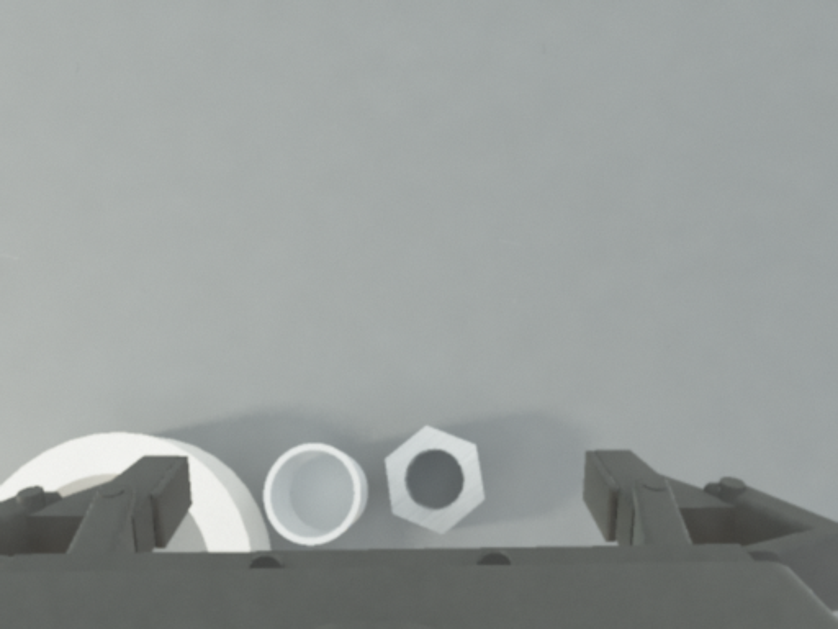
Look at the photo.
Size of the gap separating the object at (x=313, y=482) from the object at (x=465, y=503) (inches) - 0.3 inches
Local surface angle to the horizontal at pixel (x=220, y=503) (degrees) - 1 degree
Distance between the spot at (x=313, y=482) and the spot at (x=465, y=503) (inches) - 2.2 inches
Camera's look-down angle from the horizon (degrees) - 75 degrees
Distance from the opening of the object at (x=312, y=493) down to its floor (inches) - 0.9 inches
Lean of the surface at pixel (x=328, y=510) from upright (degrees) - 90 degrees
